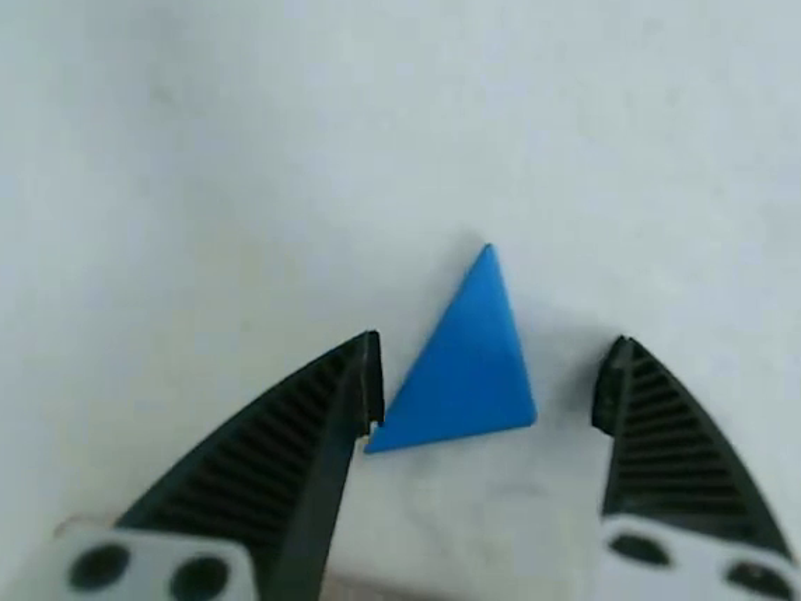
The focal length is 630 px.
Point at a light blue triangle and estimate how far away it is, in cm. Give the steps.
Location: (460, 377)
Edges: (424, 346), (535, 411)
Apparent size = sqrt((535 - 424)**2 + (411 - 346)**2) = 129 px
Physical size ~ 2.7 cm
Depth = focal length * physical size / apparent size = 630 * 2.7 / 129 = 13.2 cm
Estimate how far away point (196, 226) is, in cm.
15.4
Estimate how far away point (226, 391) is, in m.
0.153
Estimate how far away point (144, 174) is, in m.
0.157
